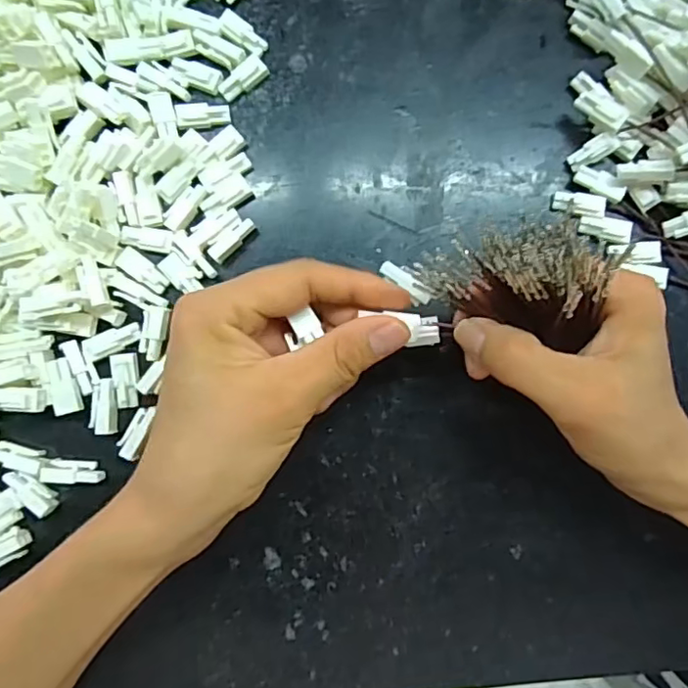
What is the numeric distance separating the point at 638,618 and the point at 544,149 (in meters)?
0.235

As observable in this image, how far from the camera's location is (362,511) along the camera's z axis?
27.9cm

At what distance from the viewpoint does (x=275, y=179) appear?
0.943 feet

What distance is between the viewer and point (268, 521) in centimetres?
28.0

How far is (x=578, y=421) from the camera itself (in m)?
0.209

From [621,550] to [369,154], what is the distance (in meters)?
0.230

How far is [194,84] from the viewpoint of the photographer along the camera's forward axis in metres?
0.284

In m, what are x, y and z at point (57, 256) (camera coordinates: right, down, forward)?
(-0.125, -0.038, 0.266)

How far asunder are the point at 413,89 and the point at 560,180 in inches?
3.42

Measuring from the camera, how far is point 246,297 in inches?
8.50

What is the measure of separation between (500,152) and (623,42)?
73 mm

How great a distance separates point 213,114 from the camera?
282 millimetres

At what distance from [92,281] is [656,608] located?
0.304m

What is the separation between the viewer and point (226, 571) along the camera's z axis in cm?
27.9

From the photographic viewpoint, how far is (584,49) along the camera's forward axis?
11.21 inches

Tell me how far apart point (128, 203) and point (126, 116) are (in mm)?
40

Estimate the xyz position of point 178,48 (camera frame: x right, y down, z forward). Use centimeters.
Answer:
(-7.8, -14.1, 28.1)

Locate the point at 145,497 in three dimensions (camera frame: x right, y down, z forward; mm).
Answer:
(-70, 54, 215)
